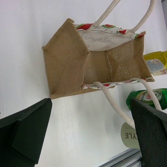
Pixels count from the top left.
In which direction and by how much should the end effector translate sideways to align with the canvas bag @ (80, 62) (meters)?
left: 0.02 m
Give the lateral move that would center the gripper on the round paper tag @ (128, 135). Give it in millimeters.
right: 101 mm
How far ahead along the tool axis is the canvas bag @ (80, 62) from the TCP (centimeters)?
about 11 cm
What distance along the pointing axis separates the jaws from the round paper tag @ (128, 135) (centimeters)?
about 4 cm
